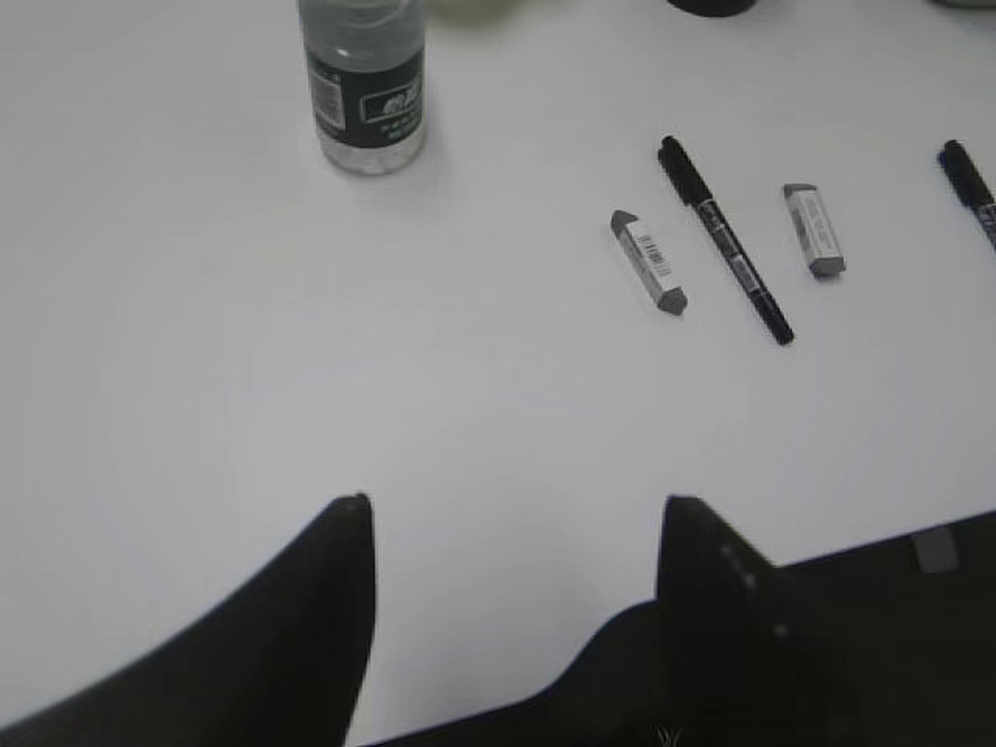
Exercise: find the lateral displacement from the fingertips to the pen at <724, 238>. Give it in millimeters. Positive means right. 119
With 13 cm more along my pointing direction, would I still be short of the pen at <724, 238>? Yep
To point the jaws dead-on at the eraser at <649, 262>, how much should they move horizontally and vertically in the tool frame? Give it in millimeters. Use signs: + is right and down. (74, 27)
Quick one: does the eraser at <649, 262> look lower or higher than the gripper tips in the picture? Higher
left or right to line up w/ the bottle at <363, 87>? left
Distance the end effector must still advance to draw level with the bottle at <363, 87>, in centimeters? 29
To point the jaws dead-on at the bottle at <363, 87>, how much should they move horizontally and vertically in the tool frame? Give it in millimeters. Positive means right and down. (-69, -59)
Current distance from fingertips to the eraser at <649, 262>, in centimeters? 30
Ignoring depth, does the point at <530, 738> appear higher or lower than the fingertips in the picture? Lower
